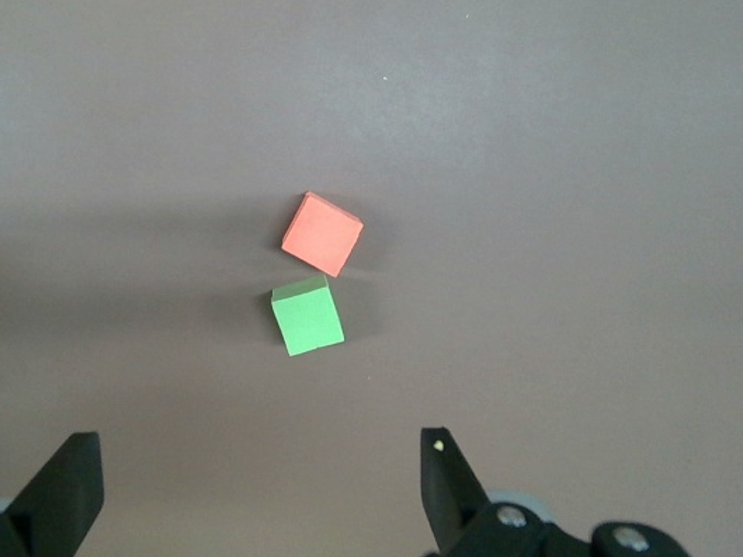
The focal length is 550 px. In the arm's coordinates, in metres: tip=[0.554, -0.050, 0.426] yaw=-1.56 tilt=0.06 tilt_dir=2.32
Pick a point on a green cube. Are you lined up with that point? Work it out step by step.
Green cube: pixel (305, 313)
Where the gripper would land: (299, 241)
Gap right in the picture ~ 0.005 m
Gap up in the picture ~ -0.072 m
Picture right, in the arm's axes = (cos(yaw), sin(yaw)) = (cos(-1.56), sin(-1.56)) = (0.011, -1.000)
Picture up, in the arm's axes = (-sin(yaw), cos(yaw)) = (1.000, 0.011)
Move = gap right * picture right + gap up * picture up = 0.005 * (0.011, -1.000) + (-0.072) * (1.000, 0.011) = (-0.072, -0.006) m
Target = tip + move = (0.554, -0.050) + (-0.072, -0.006) = (0.482, -0.056) m
Distance to move = sqrt((-0.072)**2 + (-0.006)**2) = 0.072 m
Lined up (within 0.02 m)? 0.072 >= 0.02, so no
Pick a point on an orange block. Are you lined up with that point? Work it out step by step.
Orange block: pixel (320, 236)
Where the gripper would land: (299, 241)
Gap right in the picture ~ 0.021 m
Gap up in the picture ~ 0.006 m
Picture right, in the arm's axes = (cos(yaw), sin(yaw)) = (cos(-1.56), sin(-1.56)) = (0.011, -1.000)
Picture up, in the arm's axes = (-sin(yaw), cos(yaw)) = (1.000, 0.011)
Move = gap right * picture right + gap up * picture up = 0.021 * (0.011, -1.000) + 0.006 * (1.000, 0.011) = (0.006, -0.021) m
Target = tip + move = (0.554, -0.050) + (0.006, -0.021) = (0.560, -0.071) m
Distance to move = sqrt(0.006**2 + (-0.021)**2) = 0.022 m
Lined up (within 0.02 m)? 0.022 >= 0.02, so no
